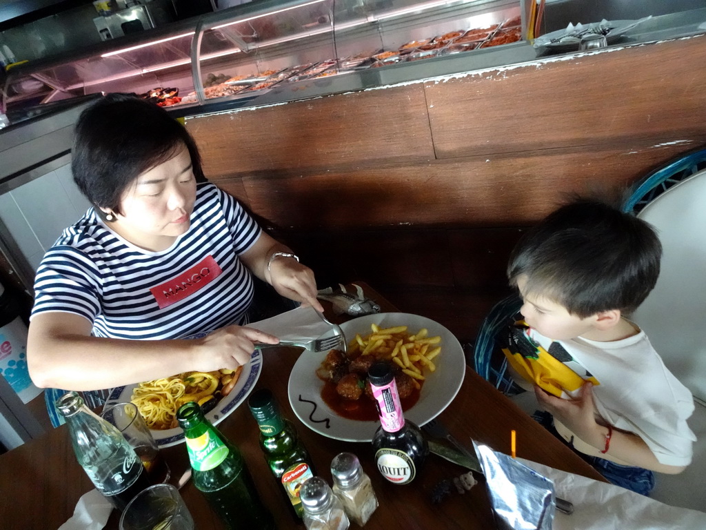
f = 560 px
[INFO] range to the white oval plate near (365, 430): 768 millimeters.
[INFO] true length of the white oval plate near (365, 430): 265 millimeters.
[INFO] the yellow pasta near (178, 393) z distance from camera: 889 millimeters.
